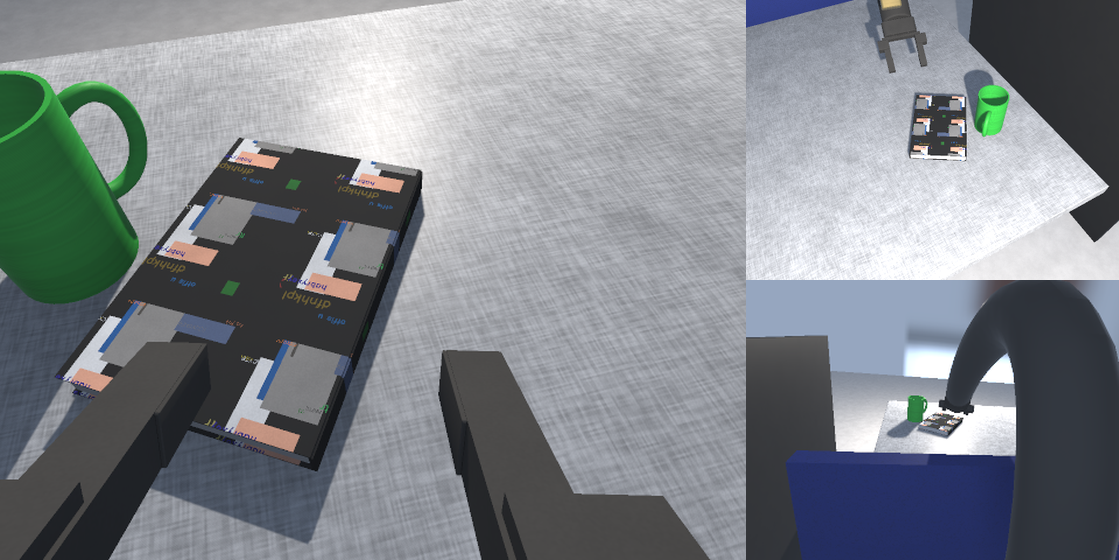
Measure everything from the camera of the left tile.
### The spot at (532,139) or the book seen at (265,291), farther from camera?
spot at (532,139)

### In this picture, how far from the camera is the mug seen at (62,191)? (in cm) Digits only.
22.5

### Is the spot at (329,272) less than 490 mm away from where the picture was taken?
Yep.

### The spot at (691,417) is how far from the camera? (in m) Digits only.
0.215

